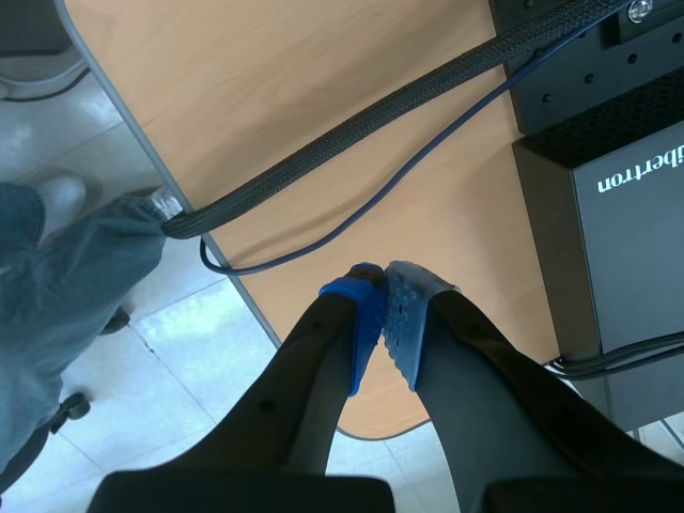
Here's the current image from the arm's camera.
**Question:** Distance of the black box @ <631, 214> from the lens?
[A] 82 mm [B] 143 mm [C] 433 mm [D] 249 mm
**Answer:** [D]

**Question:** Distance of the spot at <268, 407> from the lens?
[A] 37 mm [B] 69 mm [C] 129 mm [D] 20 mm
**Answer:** [B]

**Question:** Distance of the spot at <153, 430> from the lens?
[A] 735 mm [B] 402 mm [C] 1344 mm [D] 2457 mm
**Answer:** [C]

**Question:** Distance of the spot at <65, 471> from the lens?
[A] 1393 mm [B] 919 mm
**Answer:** [A]

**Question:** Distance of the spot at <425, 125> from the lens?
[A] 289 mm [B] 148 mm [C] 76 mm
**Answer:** [A]

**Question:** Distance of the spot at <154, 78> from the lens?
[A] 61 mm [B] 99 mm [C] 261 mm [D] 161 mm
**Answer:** [C]

